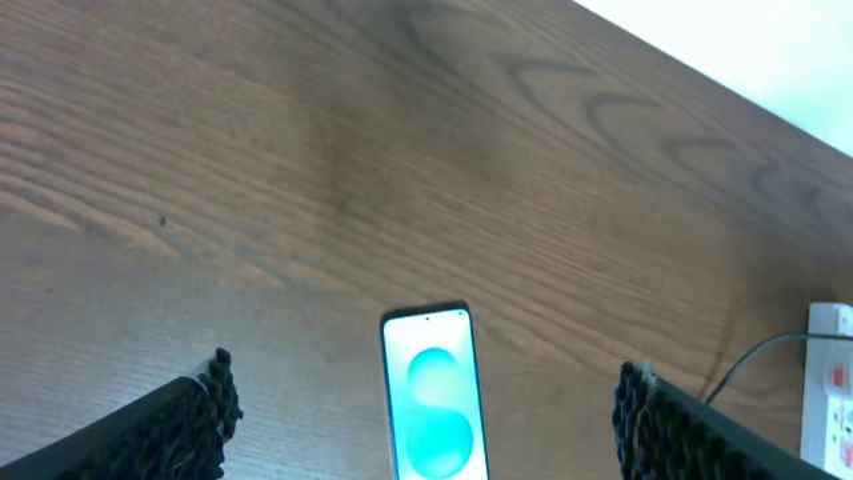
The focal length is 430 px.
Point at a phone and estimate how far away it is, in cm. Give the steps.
Position in the image: (428, 332)
Edge pixels: (388, 398), (479, 389)
Span in pixels = √((479 − 388)² + (398 − 389)²) = 91 px
Actual span ≈ 7.5 cm
Distance = focal length × actual span ÷ span in pixels = 430 × 7.5 ÷ 91 = 35.4 cm
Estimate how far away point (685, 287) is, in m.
0.446
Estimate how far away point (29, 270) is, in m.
0.268
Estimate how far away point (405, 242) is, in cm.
35.2
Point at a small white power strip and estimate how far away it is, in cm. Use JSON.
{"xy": [828, 386], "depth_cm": 46.1}
